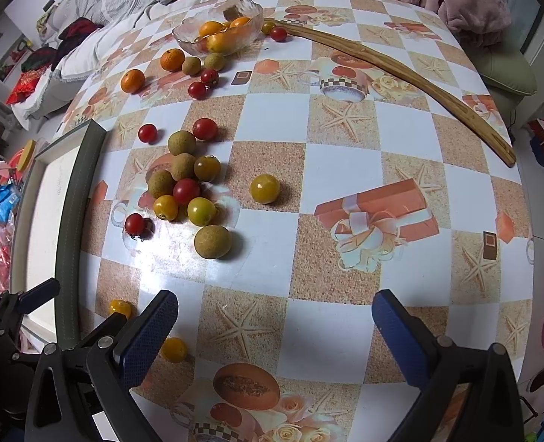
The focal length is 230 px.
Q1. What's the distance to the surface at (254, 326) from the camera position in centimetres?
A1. 15.7

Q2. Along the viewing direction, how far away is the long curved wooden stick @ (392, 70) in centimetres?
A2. 19.4

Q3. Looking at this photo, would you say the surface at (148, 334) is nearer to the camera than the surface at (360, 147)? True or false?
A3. true

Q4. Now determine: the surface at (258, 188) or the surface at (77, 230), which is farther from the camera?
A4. surface at (77, 230)

